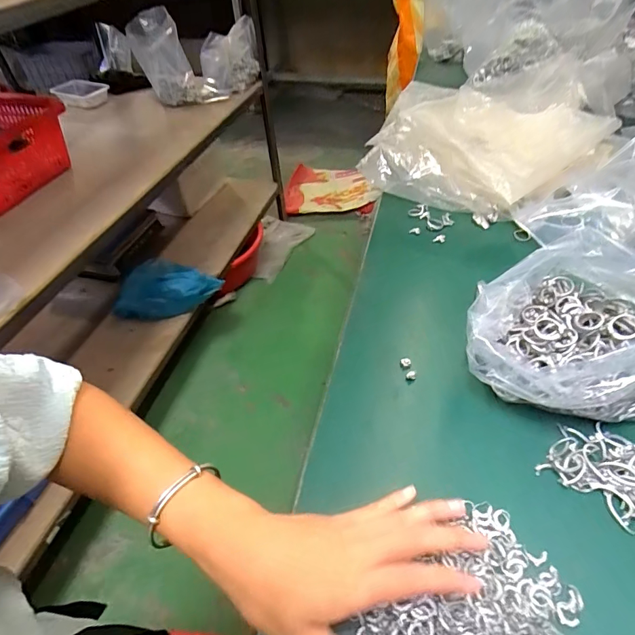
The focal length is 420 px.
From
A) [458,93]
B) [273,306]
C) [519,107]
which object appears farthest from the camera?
[273,306]

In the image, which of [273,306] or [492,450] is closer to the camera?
[492,450]

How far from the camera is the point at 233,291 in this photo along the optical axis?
1.462 meters

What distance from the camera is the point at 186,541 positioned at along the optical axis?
27.1 centimetres

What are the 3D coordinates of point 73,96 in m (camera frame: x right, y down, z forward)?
(-0.744, -0.674, 1.284)

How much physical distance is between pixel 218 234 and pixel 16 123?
631mm

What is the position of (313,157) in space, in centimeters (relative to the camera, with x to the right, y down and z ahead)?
(-1.9, -81.4, 213.4)

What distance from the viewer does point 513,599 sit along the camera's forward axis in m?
0.266

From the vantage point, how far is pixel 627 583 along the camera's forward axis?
282 mm

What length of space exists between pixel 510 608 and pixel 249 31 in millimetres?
1266

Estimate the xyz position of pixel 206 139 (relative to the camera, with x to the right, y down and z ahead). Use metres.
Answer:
(-0.276, -0.444, 1.048)

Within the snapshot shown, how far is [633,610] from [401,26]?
139.4 cm

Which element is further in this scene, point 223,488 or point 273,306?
point 273,306

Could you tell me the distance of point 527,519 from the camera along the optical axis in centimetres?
31.1

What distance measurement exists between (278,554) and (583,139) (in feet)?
2.238

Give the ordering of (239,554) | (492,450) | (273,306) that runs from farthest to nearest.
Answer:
(273,306), (492,450), (239,554)

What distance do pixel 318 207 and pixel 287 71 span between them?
101.6 centimetres

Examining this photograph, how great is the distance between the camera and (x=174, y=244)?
137.8 centimetres

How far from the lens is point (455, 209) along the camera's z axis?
57.4 cm

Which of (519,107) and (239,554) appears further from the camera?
(519,107)

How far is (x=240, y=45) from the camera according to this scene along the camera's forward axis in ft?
3.796

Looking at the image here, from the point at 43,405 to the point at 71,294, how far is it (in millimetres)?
1138

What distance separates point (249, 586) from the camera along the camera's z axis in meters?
0.248
